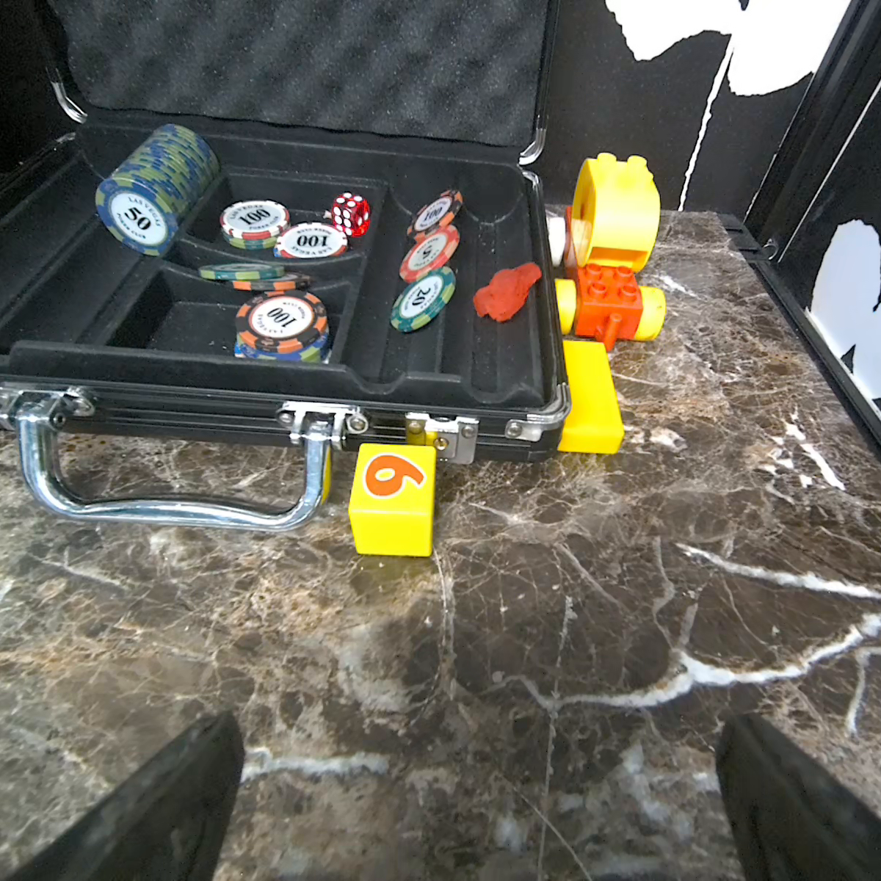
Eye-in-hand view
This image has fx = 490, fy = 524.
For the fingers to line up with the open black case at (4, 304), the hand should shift 21.7 cm to the left.
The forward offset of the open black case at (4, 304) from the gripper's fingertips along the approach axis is 16.5 cm.
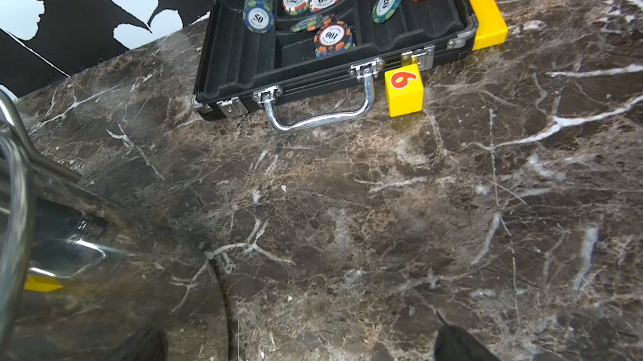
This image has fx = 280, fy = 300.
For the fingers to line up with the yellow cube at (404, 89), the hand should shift 8.7 cm to the right.
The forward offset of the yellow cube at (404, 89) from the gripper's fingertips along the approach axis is 17.5 cm.
